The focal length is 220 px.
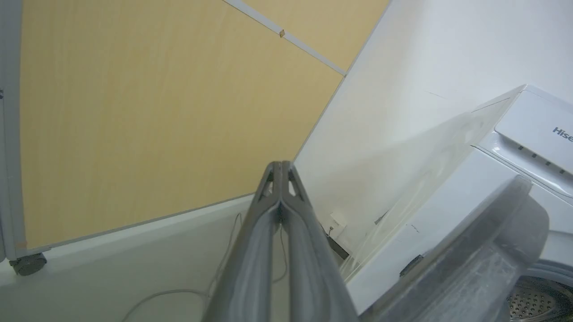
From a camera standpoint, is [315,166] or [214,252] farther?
[315,166]

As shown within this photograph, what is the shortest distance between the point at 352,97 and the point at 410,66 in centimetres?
26.4

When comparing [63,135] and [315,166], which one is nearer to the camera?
[63,135]

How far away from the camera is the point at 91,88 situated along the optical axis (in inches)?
15.69

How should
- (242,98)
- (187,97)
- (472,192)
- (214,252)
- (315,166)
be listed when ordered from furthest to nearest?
(315,166) → (214,252) → (242,98) → (187,97) → (472,192)

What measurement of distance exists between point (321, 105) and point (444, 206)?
70.2 centimetres

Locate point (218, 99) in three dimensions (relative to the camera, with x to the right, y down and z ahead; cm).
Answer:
(-18.1, -15.4, 60.0)

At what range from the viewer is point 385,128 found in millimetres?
970

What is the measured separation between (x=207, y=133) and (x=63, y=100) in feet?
1.058

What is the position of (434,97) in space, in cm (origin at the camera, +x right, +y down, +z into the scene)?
(59.7, -23.6, 85.7)

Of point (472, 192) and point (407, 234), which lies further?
point (407, 234)

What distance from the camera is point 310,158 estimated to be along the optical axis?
1197 mm

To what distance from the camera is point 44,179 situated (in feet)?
1.436

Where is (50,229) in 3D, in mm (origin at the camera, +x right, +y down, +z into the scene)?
(-578, 182, 511)

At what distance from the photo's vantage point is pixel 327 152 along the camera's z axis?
1.136 m

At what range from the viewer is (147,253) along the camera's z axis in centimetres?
69.7

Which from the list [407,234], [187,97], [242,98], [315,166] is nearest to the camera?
[407,234]

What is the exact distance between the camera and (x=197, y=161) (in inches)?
27.45

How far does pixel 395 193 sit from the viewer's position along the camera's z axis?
97.0 centimetres

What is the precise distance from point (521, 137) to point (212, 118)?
68.1 cm

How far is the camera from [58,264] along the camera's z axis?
55.4 centimetres

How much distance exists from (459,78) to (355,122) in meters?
0.424

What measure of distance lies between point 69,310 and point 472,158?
941 mm
